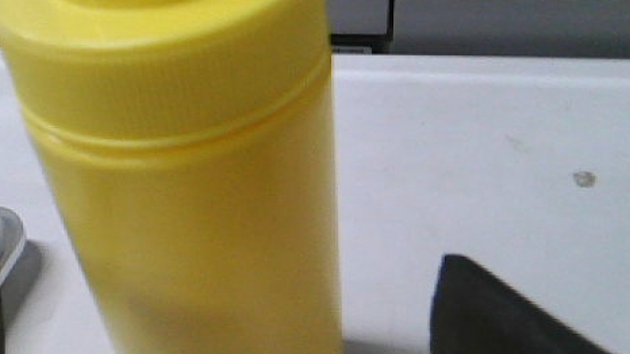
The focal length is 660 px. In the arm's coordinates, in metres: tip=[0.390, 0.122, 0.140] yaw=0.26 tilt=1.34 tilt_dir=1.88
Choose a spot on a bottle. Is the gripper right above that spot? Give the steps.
Bottle: pixel (196, 197)
Spot straight below the gripper: (230, 307)
Error right in the picture ≈ 0.000 m
Error up in the picture ≈ 0.006 m
Picture right, in the arm's axes = (cos(yaw), sin(yaw)) = (cos(0.26), sin(0.26)) = (0.966, 0.257)
Picture up, in the arm's axes = (-sin(yaw), cos(yaw)) = (-0.257, 0.966)
Move = error right × picture right + error up × picture up = 0.000 × (0.966, 0.257) + 0.006 × (-0.257, 0.966) = (-0.002, 0.006) m
Target = tip + move = (0.390, 0.122) + (-0.002, 0.006) = (0.388, 0.128) m
Length of the move = √((-0.002)² + 0.006²) = 0.006 m
Lined up (within 0.02 m)? 0.006 < 0.02, so yes
